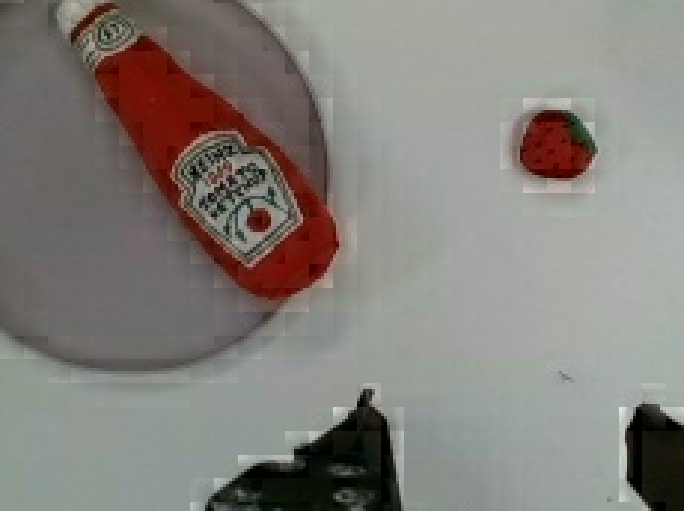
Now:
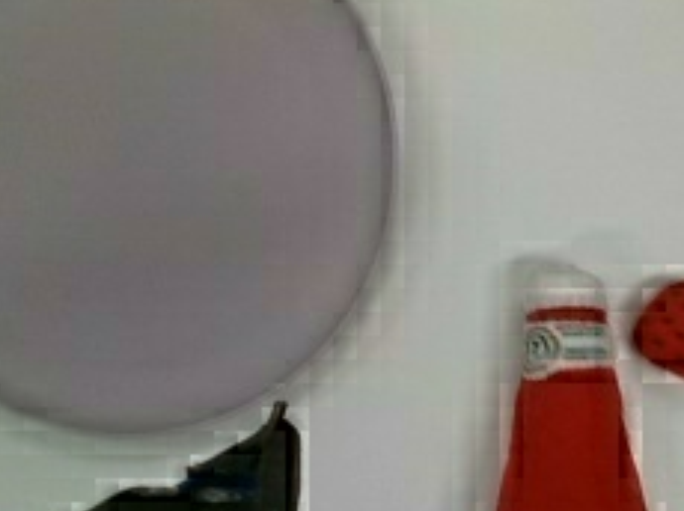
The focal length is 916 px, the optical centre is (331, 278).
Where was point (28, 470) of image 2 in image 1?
out of view
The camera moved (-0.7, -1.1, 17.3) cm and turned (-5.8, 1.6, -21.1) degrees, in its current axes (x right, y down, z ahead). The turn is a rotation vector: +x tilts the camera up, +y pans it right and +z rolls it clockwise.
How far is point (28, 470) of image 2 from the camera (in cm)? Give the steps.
In image 1: out of view, so can't triangulate
Depth by eye ≈ 39.2 cm
